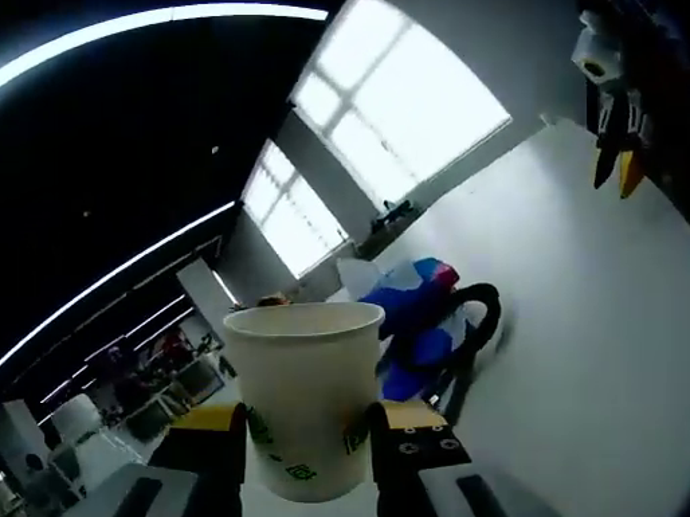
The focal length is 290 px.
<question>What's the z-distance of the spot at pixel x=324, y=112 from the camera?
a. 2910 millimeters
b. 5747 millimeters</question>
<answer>a.</answer>
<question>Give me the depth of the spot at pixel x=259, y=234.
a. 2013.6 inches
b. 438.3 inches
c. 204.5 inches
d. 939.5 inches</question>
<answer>c.</answer>
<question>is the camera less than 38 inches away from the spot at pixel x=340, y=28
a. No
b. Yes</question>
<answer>a.</answer>
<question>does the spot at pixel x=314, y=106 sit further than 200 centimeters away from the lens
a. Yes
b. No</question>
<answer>a.</answer>
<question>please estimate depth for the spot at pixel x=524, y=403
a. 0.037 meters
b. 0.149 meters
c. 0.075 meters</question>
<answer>b.</answer>
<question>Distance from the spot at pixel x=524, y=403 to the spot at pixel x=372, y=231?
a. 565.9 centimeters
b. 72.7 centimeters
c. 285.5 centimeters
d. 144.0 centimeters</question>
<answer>c.</answer>
